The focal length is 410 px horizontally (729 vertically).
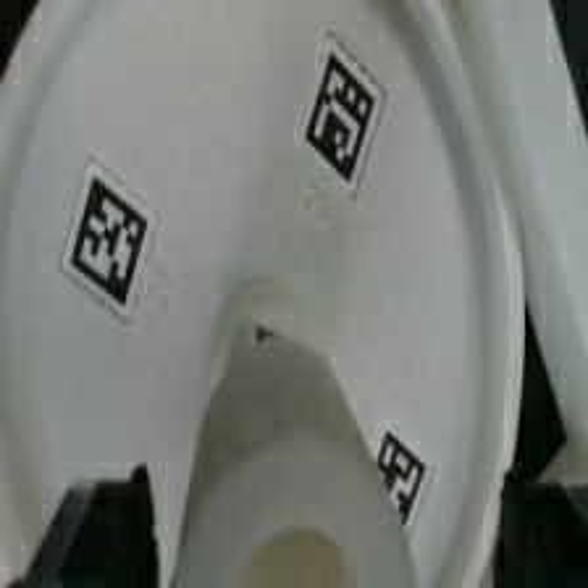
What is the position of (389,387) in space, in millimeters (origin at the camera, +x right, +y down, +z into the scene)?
(38, 23, 172)

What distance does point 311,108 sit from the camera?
15.5 centimetres

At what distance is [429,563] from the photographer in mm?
183

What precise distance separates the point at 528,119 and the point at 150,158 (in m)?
0.132

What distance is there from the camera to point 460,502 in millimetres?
181

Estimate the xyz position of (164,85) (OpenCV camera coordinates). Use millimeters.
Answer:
(-47, -40, 146)

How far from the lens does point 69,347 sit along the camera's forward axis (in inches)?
5.92

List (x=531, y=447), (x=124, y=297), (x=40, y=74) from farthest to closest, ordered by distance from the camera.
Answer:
(x=531, y=447) → (x=124, y=297) → (x=40, y=74)

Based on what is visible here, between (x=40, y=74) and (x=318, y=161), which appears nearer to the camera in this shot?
(x=40, y=74)

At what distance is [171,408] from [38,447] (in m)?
0.048

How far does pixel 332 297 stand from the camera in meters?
0.164

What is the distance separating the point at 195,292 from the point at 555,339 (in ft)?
0.465

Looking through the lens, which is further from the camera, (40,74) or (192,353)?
(192,353)

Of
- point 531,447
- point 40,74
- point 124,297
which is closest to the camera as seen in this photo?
point 40,74

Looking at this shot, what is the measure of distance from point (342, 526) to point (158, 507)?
0.114m

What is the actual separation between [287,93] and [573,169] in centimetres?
10.2

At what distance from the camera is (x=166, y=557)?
0.539 ft

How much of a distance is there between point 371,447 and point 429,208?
0.060 m

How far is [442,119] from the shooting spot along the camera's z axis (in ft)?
0.530

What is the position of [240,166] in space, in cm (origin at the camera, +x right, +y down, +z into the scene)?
(-2.1, -2.5, 15.3)

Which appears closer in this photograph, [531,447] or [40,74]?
[40,74]

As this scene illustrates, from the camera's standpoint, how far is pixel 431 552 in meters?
0.183

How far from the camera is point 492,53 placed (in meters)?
0.143
